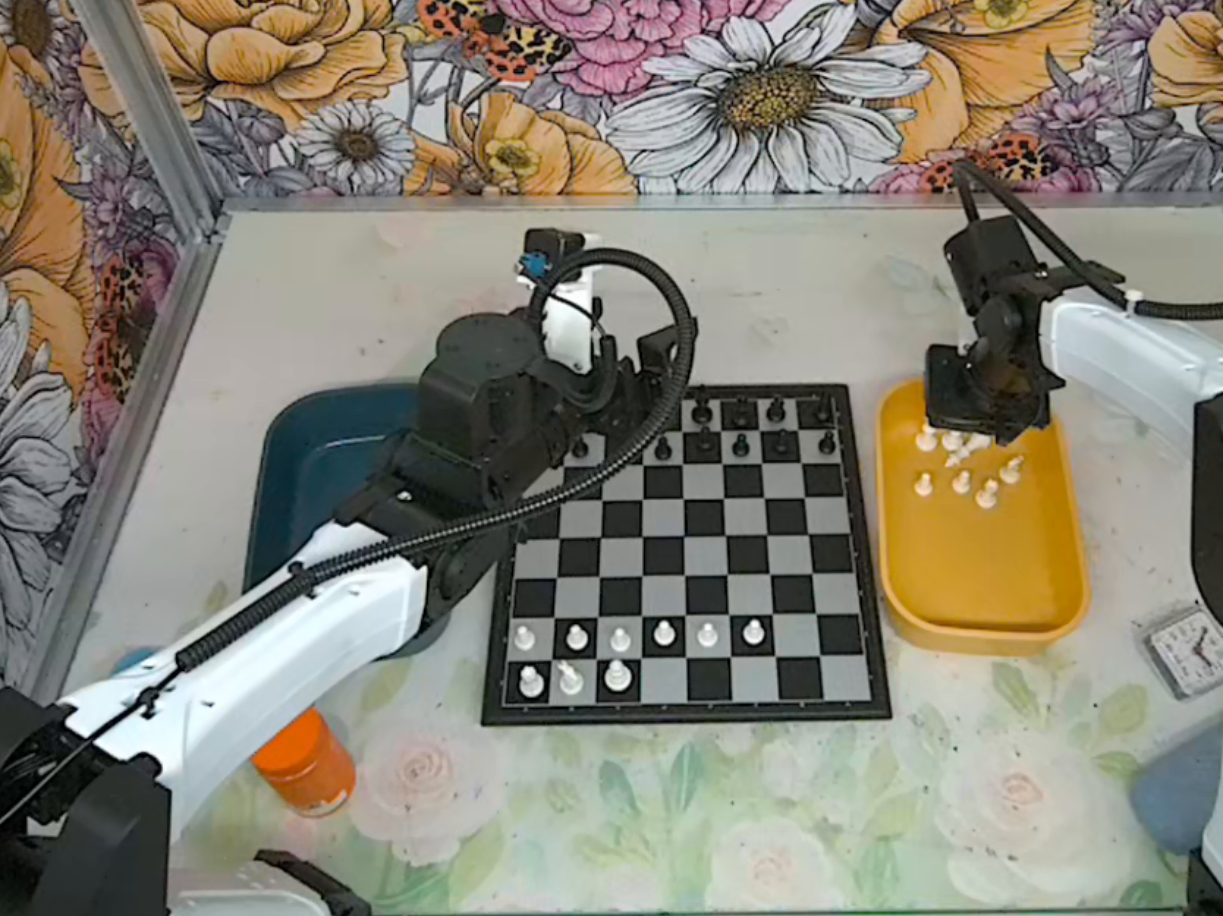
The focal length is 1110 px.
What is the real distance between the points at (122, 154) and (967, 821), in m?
0.986
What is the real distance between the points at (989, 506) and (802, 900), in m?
0.364
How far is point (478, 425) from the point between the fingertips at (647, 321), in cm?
22.7
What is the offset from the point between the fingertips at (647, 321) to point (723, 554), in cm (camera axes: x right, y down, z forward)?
6.0, 20.0, 12.8
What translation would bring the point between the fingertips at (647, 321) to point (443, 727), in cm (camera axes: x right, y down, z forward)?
-16.2, 31.9, 5.4
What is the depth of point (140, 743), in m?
0.448
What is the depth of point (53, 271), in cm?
98.9
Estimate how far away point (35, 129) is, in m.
0.971
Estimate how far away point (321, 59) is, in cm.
113.5
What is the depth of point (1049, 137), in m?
1.219
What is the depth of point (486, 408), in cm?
62.0
